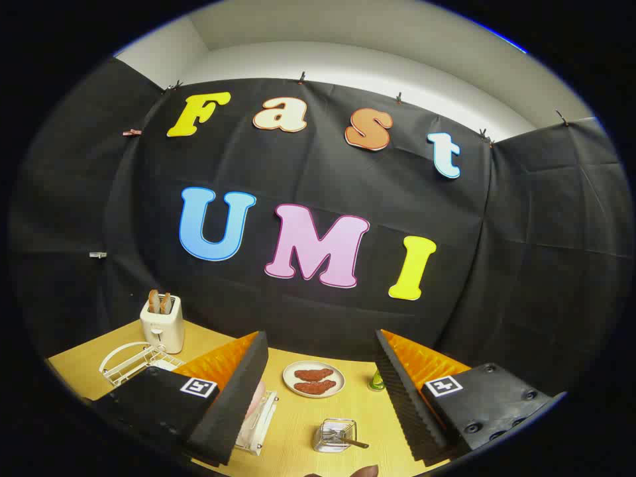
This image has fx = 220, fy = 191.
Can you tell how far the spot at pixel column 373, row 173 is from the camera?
Roughly 84.4 cm.
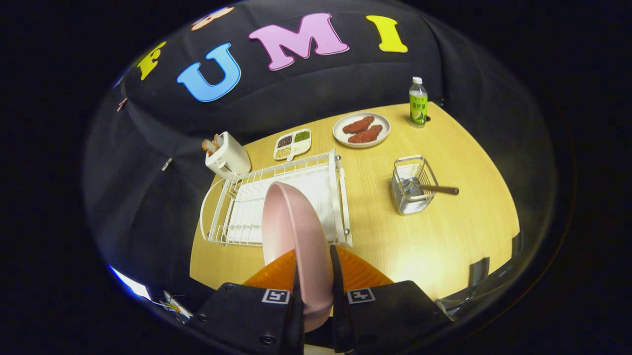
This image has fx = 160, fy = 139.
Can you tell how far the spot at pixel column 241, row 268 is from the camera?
Roughly 35.5 cm.
